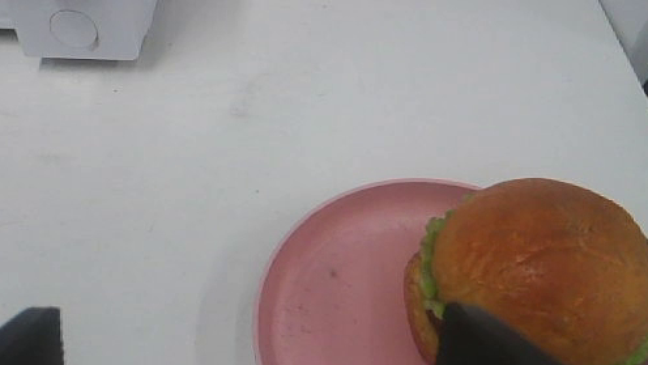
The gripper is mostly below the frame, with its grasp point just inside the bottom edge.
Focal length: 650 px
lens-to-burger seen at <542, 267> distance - 28.0 centimetres
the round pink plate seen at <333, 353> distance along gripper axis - 20.8 centimetres
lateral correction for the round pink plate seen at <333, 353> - right
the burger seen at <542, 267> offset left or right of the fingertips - 12.8 centimetres to the right
